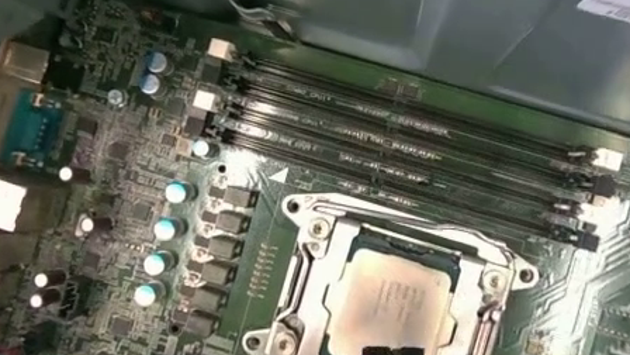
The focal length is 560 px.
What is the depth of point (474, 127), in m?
0.217
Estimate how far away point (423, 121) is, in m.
0.218
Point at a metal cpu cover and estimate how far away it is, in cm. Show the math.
Position in the image: (378, 276)
Opposite edges: (286, 281), (495, 336)
Size in pixels = √((495 - 286)² + (336 - 281)²) = 216 px
True size ≈ 8.2 cm
Distance = focal length × true size / size in pixels = 560 × 8.2 / 216 = 21.3 cm
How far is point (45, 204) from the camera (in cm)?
21.2
